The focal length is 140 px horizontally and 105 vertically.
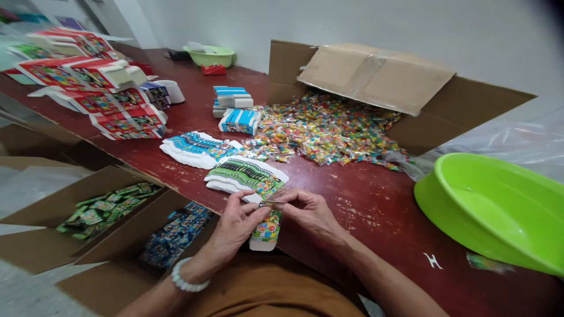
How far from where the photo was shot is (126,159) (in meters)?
0.400

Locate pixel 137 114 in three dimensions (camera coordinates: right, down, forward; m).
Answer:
(-0.376, -0.149, 0.365)

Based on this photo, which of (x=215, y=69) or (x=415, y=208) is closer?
(x=415, y=208)

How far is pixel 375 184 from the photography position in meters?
0.438

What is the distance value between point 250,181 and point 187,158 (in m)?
0.209

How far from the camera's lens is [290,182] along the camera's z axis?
40.0 cm

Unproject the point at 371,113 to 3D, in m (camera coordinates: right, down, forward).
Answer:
(0.367, -0.233, 0.562)

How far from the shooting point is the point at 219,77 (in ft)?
3.181

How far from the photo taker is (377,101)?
1.375 ft

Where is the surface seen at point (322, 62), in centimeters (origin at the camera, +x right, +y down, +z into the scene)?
(13.7, -40.7, 45.4)

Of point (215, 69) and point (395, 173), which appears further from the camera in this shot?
point (215, 69)

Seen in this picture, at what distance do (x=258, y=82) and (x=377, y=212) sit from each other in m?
1.129

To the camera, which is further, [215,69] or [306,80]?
[215,69]

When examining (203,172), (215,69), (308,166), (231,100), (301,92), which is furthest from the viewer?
(215,69)

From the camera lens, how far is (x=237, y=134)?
21.19 inches

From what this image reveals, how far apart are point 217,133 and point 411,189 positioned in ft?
2.315

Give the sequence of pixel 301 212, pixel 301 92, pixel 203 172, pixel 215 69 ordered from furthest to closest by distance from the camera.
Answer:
pixel 215 69 > pixel 301 92 > pixel 203 172 > pixel 301 212

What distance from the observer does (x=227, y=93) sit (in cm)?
51.7

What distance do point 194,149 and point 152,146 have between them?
0.152 m

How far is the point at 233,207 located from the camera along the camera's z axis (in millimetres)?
237

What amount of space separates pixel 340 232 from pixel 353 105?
602 millimetres

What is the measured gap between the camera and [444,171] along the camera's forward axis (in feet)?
1.100

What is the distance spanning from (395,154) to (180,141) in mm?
721
